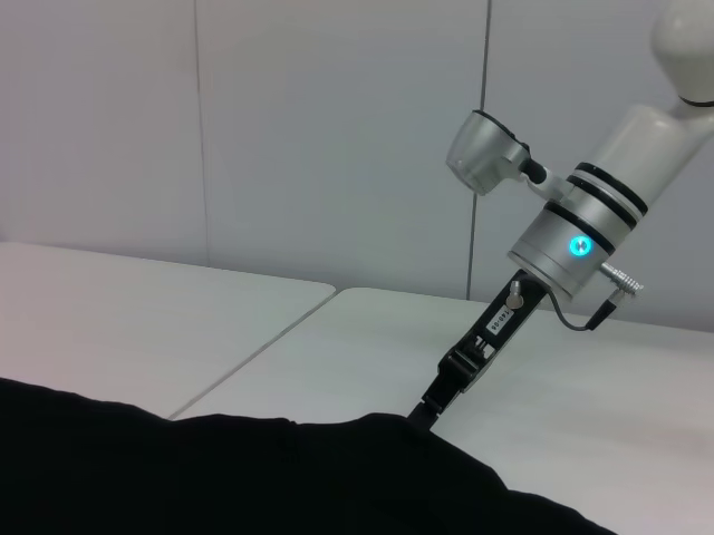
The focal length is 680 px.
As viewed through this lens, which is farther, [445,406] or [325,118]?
[325,118]

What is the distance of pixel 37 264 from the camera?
0.948 meters

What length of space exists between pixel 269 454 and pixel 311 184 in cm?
48.0

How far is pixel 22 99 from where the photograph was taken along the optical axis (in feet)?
3.236

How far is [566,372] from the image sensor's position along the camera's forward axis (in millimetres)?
646

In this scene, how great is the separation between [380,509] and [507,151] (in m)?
0.252

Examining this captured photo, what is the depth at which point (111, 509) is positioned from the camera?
43.2cm

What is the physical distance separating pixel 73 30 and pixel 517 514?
0.849 m

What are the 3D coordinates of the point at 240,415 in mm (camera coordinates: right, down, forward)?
(-89, 118, 557)

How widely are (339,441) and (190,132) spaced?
569 mm

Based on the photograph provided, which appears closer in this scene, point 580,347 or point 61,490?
point 61,490

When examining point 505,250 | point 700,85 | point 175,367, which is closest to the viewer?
point 700,85

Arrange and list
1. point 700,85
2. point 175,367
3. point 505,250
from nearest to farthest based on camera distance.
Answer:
1. point 700,85
2. point 175,367
3. point 505,250

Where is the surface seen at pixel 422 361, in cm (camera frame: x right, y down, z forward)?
(7.1, 8.9, 66.3)

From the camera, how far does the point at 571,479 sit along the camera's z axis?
18.75 inches

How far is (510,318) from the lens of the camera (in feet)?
1.601

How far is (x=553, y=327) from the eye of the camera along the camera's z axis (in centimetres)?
75.9

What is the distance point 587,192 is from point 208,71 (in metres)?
0.590

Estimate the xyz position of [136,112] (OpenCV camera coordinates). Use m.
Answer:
(-0.293, -0.220, 0.942)

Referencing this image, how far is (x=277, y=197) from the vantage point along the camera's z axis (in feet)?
3.013

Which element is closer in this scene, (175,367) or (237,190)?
(175,367)

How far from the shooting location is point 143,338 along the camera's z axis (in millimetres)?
708

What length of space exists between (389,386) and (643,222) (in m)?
0.381
